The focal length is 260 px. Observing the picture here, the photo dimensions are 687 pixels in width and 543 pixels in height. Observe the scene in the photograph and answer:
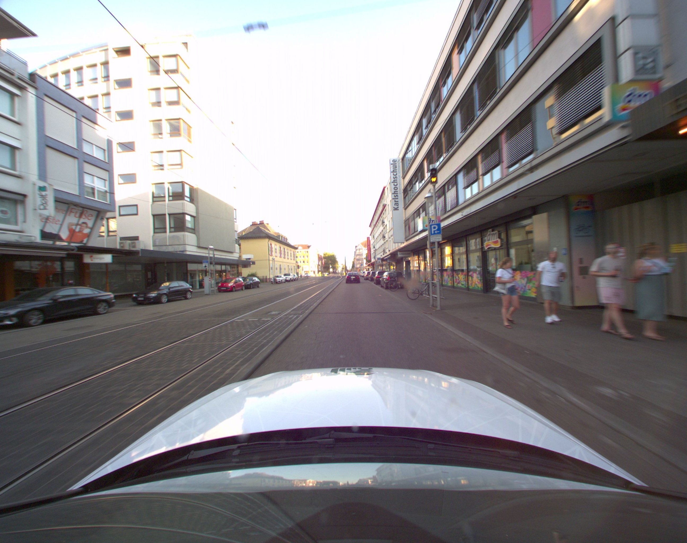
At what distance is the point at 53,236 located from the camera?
15.6m

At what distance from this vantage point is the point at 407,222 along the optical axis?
2932 centimetres

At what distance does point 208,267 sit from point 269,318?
59.2ft

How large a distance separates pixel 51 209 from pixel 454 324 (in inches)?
791

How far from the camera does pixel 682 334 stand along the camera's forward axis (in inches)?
191

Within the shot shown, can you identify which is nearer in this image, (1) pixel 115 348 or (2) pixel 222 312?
(1) pixel 115 348

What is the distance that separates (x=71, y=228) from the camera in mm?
16418

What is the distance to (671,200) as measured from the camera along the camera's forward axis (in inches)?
233

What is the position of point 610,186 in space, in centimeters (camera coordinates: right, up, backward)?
(741, 233, -726)

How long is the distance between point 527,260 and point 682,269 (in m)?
4.99

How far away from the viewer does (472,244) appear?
14.6 m

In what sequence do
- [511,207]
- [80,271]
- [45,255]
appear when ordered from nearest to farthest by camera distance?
[511,207] < [45,255] < [80,271]

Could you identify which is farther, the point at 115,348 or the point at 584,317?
the point at 584,317

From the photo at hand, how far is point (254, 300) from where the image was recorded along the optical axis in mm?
15325

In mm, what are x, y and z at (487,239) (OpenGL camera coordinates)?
(6655, 1455, -12270)

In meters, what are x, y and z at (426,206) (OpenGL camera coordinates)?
(3.14, 2.49, -10.29)

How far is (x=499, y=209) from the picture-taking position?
31.0ft

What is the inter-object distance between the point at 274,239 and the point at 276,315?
156 ft

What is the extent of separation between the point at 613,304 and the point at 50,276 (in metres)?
26.2

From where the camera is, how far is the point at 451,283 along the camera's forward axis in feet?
56.5

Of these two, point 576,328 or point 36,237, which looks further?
point 36,237

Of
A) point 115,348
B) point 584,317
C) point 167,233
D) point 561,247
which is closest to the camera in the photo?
point 115,348

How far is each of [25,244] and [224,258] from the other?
2078cm
